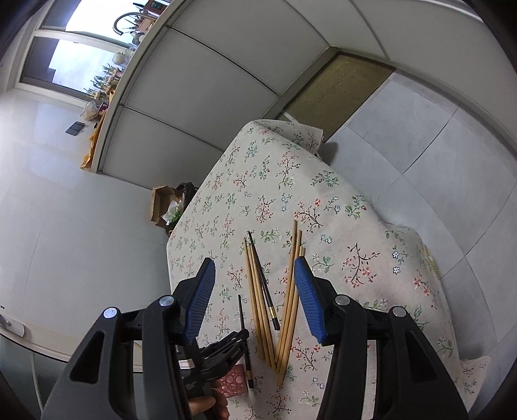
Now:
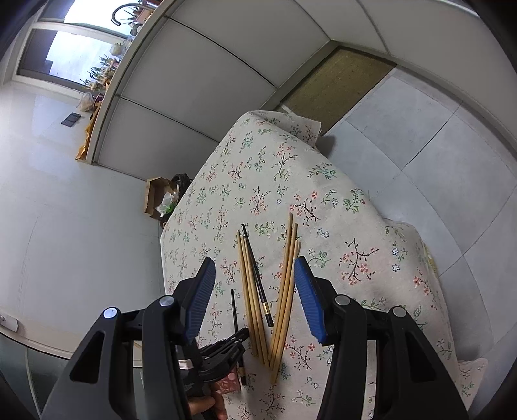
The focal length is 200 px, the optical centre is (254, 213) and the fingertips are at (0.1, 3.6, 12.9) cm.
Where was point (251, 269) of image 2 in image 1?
[257, 274]
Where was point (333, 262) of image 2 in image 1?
[336, 266]
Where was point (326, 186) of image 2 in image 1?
[328, 193]
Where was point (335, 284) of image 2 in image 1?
[338, 286]
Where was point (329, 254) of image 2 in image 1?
[332, 259]
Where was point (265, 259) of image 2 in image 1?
[271, 265]
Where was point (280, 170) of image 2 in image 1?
[284, 178]
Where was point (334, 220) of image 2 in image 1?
[337, 226]
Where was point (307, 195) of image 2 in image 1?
[310, 203]
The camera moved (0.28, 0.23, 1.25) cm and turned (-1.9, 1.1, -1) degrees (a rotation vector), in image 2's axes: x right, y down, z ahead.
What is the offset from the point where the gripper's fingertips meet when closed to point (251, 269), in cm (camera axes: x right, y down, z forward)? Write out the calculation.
Match in image 1: (257, 274)
Lens distortion: small
Corrected for the turn = (257, 274) rotated by (1.9, -1.1, 1) degrees = (252, 267)
Shift in y = 267 - 269 = -2 px, too small to triangulate
Estimated depth: about 34.6 cm
Right of the camera: about -0.7 cm
Down from the camera: about 9.8 cm
Offset = (right, down, depth) - fingertips = (-0.7, 9.8, 34.6) - (0.1, 3.6, 12.9) = (-0.8, 6.2, 21.7) cm
Is that point where the fingertips would close? no
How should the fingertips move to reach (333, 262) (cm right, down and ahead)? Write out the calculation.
Match in image 1: (336, 266)
Lens distortion: small
Corrected for the turn = (336, 266) rotated by (1.9, -1.1, 1) degrees = (330, 260)
Shift in x = 330 - 333 = -3 px, too small to triangulate
Estimated depth: about 23.9 cm
Right of the camera: about 10.1 cm
Down from the camera: about 6.2 cm
Offset = (right, down, depth) - fingertips = (10.1, 6.2, 23.9) - (0.1, 3.6, 12.9) = (10.0, 2.6, 11.0) cm
Is that point where the fingertips would close? no
